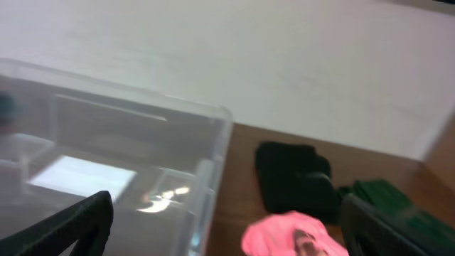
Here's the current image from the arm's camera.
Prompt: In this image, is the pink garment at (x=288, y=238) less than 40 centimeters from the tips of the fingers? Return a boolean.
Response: true

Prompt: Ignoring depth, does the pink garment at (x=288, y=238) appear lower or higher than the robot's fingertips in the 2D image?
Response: lower

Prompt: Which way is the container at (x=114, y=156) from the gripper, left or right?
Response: left

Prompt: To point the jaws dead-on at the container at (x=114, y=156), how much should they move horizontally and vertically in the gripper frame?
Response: left: 19.5 centimeters, down: 14.1 centimeters

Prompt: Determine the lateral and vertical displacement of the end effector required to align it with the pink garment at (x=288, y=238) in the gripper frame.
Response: right: 7.2 centimeters, down: 15.5 centimeters

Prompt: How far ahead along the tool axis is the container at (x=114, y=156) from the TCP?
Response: 26.7 centimeters

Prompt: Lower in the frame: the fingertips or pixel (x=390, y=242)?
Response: pixel (x=390, y=242)

